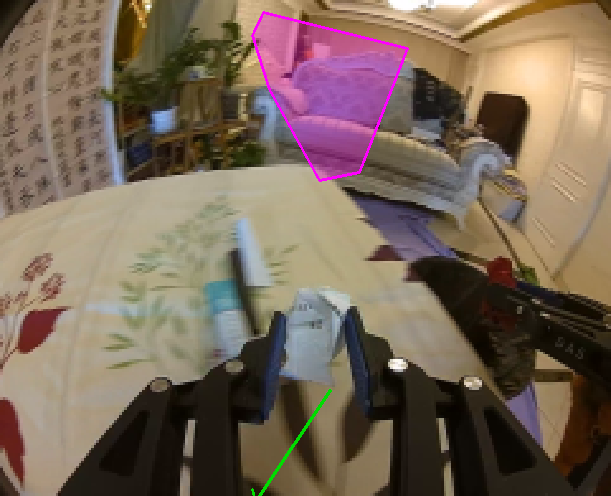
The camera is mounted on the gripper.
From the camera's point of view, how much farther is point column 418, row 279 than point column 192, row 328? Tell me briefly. Just about 7.0 cm.
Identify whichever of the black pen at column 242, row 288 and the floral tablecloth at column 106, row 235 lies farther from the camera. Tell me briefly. The floral tablecloth is further away.
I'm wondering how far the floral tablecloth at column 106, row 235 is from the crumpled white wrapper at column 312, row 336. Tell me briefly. Close to 29.2 cm.
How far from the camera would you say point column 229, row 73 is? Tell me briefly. That's 115.8 cm.
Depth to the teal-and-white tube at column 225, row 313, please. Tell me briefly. Looks like 17.2 cm.
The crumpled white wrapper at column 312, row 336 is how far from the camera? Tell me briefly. Roughly 11.2 cm from the viewpoint.
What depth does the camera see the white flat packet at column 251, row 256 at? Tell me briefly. The camera is 23.5 cm from the white flat packet at column 251, row 256.
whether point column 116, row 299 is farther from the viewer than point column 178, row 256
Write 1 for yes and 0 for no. 0
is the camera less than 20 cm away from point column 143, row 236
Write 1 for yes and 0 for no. 0
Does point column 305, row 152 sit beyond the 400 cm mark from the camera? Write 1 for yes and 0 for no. 0
